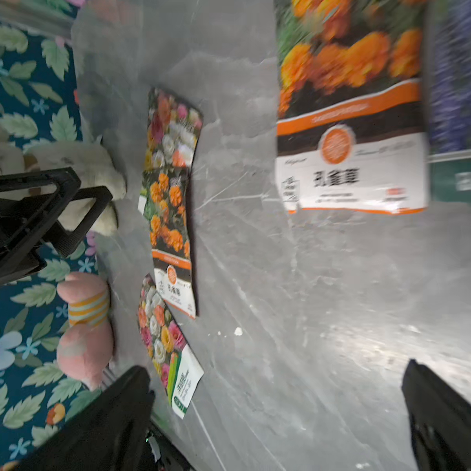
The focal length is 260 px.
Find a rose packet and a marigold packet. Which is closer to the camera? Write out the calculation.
Rose packet: pixel (177, 365), depth ≈ 38.0 cm
Marigold packet: pixel (352, 139), depth ≈ 17.8 cm
Depths: 17.8 < 38.0
Closer to the camera: marigold packet
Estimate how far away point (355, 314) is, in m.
0.19
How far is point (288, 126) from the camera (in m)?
0.21
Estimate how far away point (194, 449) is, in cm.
36.7
